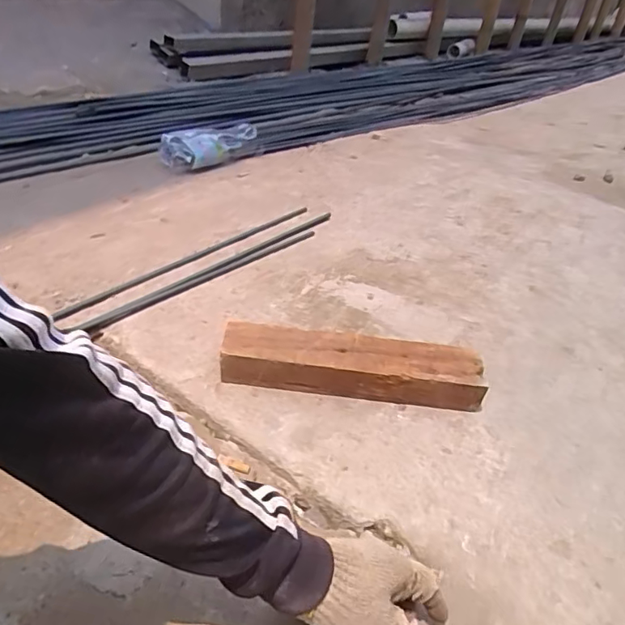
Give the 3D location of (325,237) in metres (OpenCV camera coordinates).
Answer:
(0.025, -0.151, 1.065)

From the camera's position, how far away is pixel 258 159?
1.377m

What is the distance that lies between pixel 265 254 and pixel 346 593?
681mm

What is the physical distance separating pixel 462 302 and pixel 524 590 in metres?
0.495

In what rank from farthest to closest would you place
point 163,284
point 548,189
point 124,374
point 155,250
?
point 548,189 > point 155,250 > point 163,284 > point 124,374

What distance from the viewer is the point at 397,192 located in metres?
1.289

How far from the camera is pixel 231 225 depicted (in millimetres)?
1077

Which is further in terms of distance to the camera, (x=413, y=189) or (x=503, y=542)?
(x=413, y=189)

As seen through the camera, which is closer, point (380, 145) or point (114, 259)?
point (114, 259)

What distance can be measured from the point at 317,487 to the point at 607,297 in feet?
2.315

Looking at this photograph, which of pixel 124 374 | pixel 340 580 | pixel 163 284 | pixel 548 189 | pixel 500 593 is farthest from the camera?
pixel 548 189

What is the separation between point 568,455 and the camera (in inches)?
25.69

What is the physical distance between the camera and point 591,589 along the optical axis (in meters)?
0.521

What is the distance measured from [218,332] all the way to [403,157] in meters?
0.990

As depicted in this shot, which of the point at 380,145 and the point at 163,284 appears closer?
the point at 163,284

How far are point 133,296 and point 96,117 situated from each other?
82.8 centimetres

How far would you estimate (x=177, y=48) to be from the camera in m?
2.101

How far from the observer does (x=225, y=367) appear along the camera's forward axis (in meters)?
0.686

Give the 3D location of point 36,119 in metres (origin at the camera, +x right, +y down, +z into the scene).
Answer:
(-0.725, -0.508, 1.387)

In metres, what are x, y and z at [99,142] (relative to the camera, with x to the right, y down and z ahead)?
(-0.538, -0.428, 1.330)

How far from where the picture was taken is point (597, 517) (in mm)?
587

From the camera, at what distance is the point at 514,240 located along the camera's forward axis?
1.153m

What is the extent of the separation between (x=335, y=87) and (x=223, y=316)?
182.4 cm
